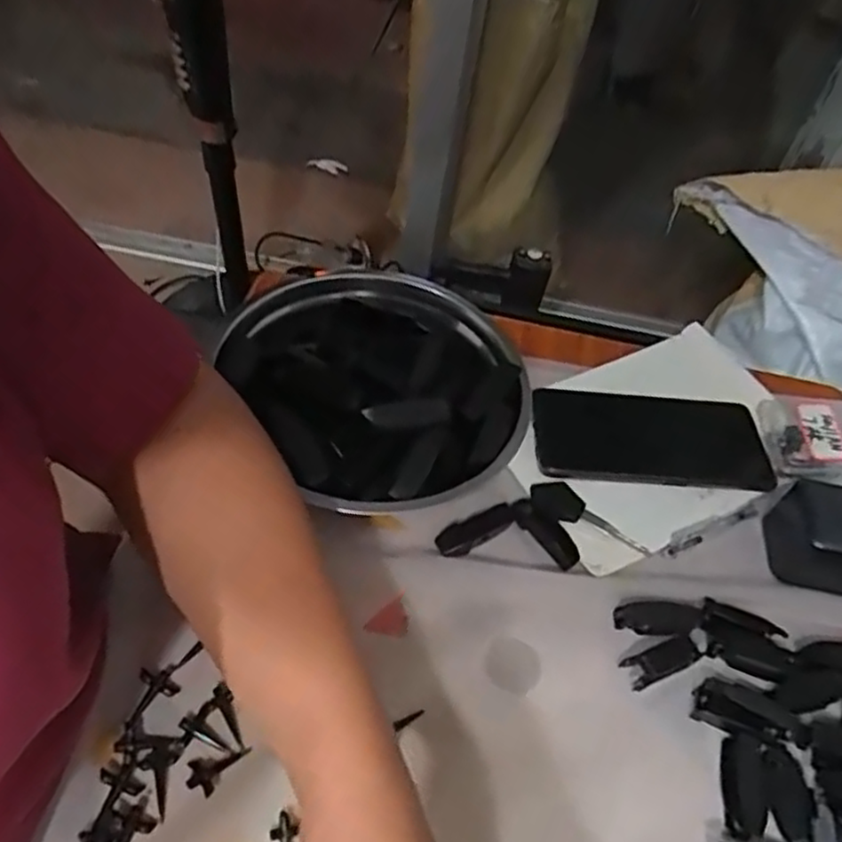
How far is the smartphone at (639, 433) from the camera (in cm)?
51.5
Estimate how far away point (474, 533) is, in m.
0.45
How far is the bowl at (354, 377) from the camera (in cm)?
47.6
